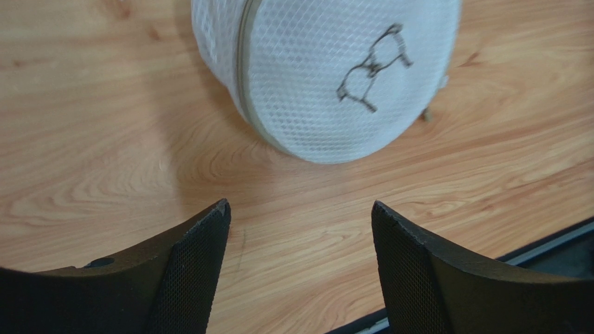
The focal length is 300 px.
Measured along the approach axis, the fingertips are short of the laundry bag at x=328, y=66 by 8 centimeters.
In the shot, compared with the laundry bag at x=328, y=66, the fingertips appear lower.
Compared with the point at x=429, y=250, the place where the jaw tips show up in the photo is higher.
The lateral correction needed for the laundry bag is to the right.
